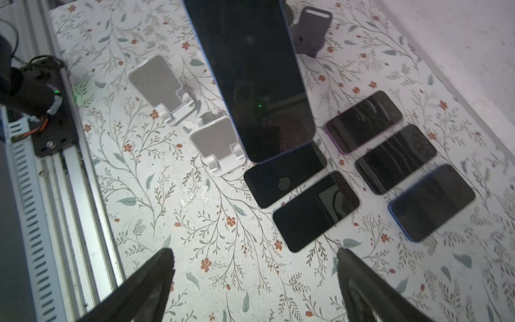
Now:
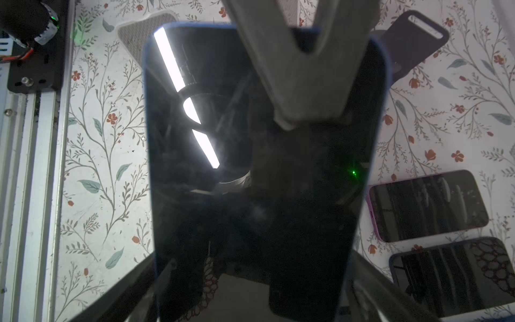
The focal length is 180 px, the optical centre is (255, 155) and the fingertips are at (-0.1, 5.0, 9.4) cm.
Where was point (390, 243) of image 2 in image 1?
[351, 153]
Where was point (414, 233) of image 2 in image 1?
[363, 139]
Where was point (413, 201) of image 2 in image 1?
[356, 120]
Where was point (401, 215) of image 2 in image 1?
[352, 131]
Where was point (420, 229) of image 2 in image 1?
[366, 136]
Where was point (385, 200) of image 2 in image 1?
[339, 126]
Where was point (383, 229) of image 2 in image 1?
[344, 144]
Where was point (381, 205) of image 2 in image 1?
[338, 130]
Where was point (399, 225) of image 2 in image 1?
[353, 139]
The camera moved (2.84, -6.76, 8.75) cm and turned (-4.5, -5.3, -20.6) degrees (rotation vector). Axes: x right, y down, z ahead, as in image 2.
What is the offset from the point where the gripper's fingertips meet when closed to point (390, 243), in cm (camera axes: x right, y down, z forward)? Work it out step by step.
Match in image 1: (351, 153)
Lens distortion: small, but non-square pixels can throw off triangulation
Depth by eye ~ 23.9 cm
Right of the camera ~ 17.9 cm
Down from the camera ~ 10.9 cm
From the fingertips = (right, down, depth) - fingertips = (17.9, 10.9, 23.9) - (-0.1, 5.0, 9.4) = (18.0, 5.9, 14.5) cm
Between the fingers? no
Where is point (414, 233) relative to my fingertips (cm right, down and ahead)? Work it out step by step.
Match in image 1: (363, 139)
Lens distortion: small, but non-square pixels can throw off triangulation
Depth by eye ~ 23.3 cm
Right of the camera ~ 20.6 cm
Down from the camera ~ 9.4 cm
From the fingertips = (right, down, depth) - fingertips = (20.6, 9.4, 23.3) - (-0.1, 5.0, 9.4) = (20.7, 4.4, 13.9) cm
Between the fingers? no
